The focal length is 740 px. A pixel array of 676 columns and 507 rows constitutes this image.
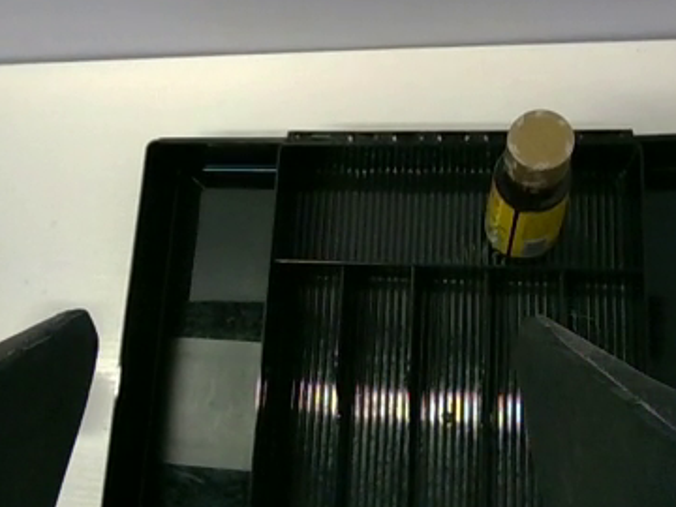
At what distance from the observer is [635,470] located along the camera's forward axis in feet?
0.301

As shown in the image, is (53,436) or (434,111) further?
(434,111)

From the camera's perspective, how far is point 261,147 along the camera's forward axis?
467mm

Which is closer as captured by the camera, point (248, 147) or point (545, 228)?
point (545, 228)

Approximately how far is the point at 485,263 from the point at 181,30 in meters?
0.266

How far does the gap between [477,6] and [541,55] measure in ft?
0.201

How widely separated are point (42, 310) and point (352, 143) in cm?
24.6

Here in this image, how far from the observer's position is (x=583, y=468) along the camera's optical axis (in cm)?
11.1

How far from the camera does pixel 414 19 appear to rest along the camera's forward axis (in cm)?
48.2

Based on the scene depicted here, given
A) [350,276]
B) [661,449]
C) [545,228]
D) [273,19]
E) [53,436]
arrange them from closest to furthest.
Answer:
[661,449], [53,436], [545,228], [350,276], [273,19]

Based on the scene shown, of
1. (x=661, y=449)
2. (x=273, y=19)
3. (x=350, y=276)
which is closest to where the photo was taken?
(x=661, y=449)

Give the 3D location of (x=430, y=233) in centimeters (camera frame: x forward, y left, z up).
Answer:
(46.9, -5.8, 1.3)

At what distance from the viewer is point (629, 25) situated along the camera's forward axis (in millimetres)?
474

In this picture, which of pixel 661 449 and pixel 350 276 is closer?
pixel 661 449

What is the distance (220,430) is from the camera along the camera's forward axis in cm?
46.8

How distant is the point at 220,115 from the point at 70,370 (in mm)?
405

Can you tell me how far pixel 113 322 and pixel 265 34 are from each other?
0.223 meters

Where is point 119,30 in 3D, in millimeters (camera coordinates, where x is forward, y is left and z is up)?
(516, 155, 157)

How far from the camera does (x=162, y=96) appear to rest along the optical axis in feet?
1.751

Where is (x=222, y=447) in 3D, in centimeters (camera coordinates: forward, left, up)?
(46.5, 7.3, -12.2)

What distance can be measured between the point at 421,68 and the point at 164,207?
19.9cm

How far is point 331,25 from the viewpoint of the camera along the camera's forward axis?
19.48 inches

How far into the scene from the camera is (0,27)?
0.519m
